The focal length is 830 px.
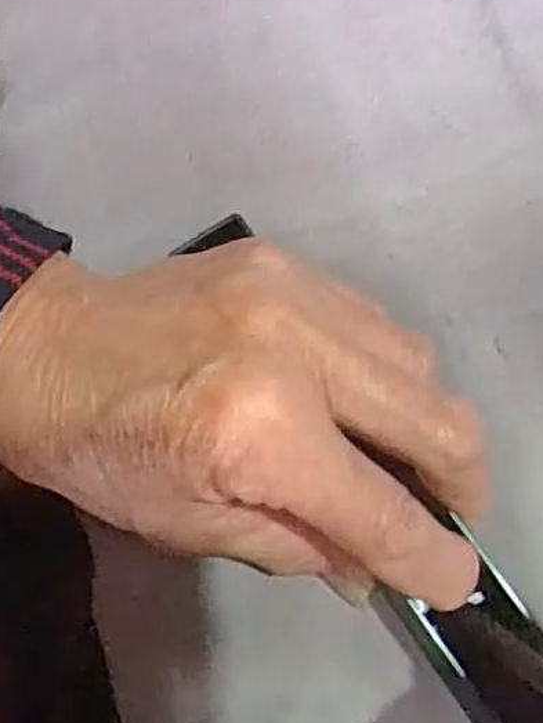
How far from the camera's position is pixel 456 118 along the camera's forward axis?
0.914 feet

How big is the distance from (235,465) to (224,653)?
0.245ft

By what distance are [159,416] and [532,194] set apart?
155mm

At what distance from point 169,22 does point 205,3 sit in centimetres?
1.5

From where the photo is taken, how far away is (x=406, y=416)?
19.0 centimetres

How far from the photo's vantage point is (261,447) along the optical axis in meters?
0.177

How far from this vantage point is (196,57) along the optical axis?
283 millimetres

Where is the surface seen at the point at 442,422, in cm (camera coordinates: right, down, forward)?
(3.8, 1.3, 19.1)

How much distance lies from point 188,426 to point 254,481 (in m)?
0.019

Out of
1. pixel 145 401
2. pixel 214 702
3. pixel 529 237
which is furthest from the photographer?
pixel 529 237

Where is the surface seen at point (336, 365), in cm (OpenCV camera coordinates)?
(1.4, 0.1, 18.8)

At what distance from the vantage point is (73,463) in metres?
0.193

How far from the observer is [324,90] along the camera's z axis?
0.283m

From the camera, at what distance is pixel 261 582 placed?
0.760 feet

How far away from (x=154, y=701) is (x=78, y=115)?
18.6cm

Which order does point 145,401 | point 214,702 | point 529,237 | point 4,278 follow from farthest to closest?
point 529,237, point 214,702, point 4,278, point 145,401

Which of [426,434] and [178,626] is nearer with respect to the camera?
[426,434]

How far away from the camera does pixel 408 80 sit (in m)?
0.283

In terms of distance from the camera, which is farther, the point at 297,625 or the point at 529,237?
the point at 529,237

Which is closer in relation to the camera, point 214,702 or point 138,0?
point 214,702

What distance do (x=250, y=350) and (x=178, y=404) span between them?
20mm

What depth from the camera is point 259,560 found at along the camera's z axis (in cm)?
21.8

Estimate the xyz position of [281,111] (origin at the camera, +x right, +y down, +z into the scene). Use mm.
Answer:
(3, -86, 281)
